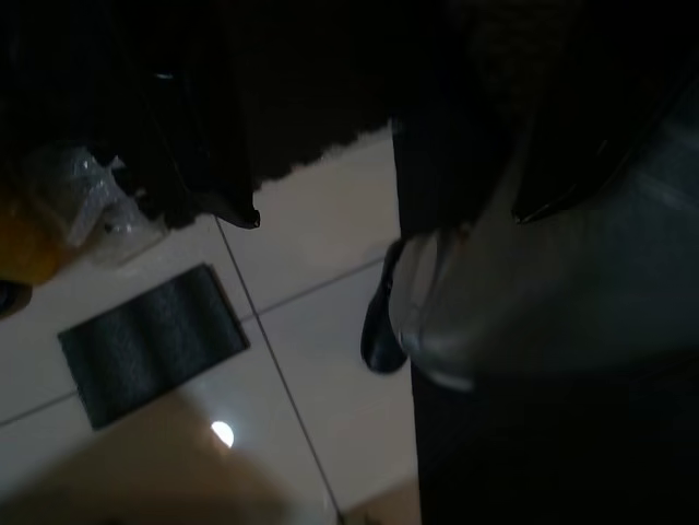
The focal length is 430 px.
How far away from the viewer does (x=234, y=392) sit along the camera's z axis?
0.563 meters

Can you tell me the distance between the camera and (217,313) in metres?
0.565

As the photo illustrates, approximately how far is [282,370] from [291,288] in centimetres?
10.8

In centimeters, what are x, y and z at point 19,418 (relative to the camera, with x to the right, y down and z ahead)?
(-41.2, 18.0, 53.3)

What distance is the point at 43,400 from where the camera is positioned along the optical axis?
1.754 ft

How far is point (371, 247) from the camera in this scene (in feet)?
1.965

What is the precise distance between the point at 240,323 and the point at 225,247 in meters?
0.103

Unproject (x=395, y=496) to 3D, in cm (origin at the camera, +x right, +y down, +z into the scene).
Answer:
(5.7, 28.7, 55.6)

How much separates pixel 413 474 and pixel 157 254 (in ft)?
1.443

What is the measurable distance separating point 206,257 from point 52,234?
0.588ft

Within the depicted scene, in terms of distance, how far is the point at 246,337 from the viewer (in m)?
0.571

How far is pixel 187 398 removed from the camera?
0.556 meters

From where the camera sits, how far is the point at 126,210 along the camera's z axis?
538mm

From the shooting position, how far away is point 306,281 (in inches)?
23.02

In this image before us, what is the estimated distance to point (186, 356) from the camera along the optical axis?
0.557 meters

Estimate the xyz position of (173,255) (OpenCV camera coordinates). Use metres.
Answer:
(-0.235, -0.023, 0.571)

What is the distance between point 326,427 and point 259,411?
0.088 m

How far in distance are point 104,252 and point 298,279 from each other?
0.830 ft
